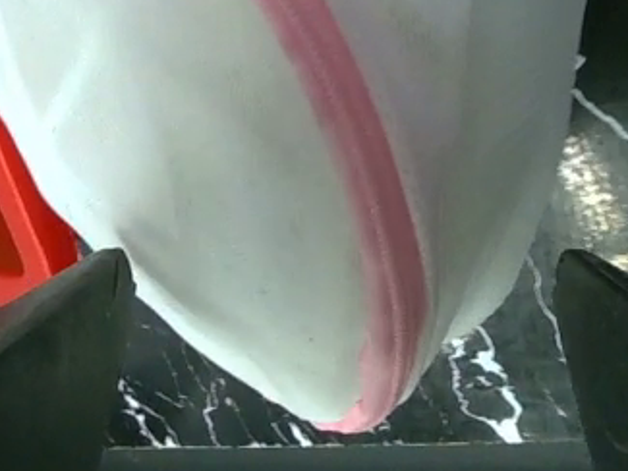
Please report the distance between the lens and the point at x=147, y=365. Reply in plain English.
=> About 39.0 cm from the camera.
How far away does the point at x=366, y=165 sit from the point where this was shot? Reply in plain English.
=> Depth: 11.3 cm.
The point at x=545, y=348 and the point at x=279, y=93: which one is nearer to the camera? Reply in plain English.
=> The point at x=279, y=93 is closer.
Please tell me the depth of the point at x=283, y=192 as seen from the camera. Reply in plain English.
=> Roughly 12.1 cm.
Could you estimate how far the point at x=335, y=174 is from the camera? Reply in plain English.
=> Approximately 11.4 cm.
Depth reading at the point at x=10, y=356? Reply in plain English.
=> Estimated at 9.7 cm.
